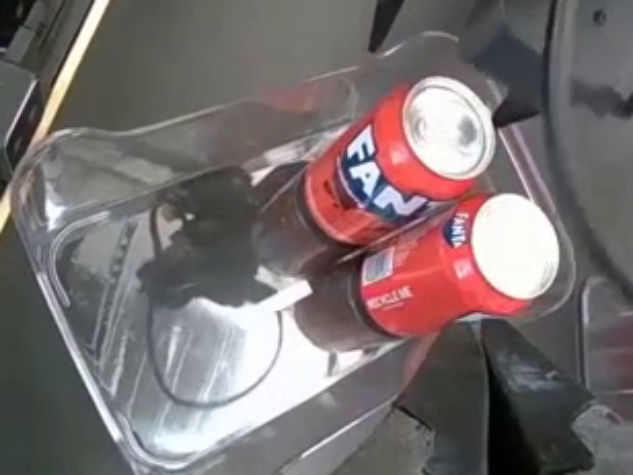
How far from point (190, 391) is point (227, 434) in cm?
3.1

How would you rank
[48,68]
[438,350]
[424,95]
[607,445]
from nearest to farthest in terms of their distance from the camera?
[607,445] < [438,350] < [424,95] < [48,68]

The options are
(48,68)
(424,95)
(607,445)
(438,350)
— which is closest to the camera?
(607,445)

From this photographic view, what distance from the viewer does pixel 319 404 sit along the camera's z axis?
399mm

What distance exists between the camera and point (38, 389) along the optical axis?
13.65 inches

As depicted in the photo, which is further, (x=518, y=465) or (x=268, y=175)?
(x=268, y=175)

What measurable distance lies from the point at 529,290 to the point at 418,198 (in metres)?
0.072

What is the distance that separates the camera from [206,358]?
1.249 ft

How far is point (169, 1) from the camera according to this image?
425 millimetres

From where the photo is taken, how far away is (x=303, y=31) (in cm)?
45.9

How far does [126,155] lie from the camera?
391mm

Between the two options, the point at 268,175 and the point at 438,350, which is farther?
the point at 268,175

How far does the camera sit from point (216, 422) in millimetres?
374

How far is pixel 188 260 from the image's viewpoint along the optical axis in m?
0.390

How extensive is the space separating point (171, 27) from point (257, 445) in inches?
10.00

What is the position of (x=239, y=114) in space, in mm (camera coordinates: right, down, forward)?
(-46, -77, 425)

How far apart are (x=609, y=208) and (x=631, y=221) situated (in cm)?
2.6

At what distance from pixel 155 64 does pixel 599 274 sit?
0.359 metres

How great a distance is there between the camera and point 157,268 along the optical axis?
0.382 meters

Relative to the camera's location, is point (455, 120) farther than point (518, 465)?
Yes

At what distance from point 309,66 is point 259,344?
7.42 inches

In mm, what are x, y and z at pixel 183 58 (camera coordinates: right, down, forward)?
(-79, -109, 419)

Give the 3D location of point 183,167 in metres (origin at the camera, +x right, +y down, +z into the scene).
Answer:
(-0.076, -0.041, 0.402)
